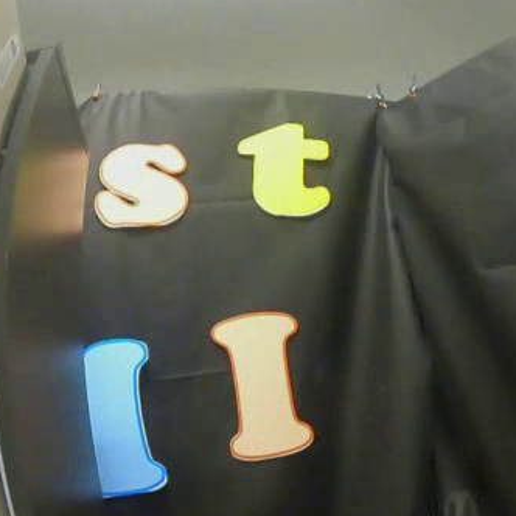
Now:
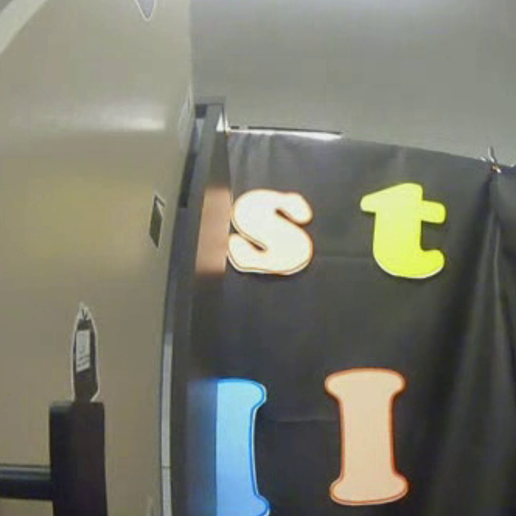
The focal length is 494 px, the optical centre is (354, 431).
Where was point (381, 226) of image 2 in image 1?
[261, 167]
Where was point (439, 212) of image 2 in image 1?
[322, 149]
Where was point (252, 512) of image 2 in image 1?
[148, 480]
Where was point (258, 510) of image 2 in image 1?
[155, 477]
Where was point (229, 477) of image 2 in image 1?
[114, 445]
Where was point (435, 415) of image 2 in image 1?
[335, 355]
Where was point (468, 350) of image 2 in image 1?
[362, 286]
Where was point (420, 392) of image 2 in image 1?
[316, 332]
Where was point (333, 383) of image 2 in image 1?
[219, 332]
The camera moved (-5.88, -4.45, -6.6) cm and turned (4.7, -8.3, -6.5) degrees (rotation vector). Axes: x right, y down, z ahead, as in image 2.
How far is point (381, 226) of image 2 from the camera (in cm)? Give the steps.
Match in image 1: (261, 167)
Lens distortion: too large to triangulate
Depth ≈ 104.9 cm
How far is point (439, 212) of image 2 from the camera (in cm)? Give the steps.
Match in image 1: (322, 149)
Lens distortion: too large to triangulate
Depth ≈ 108.6 cm
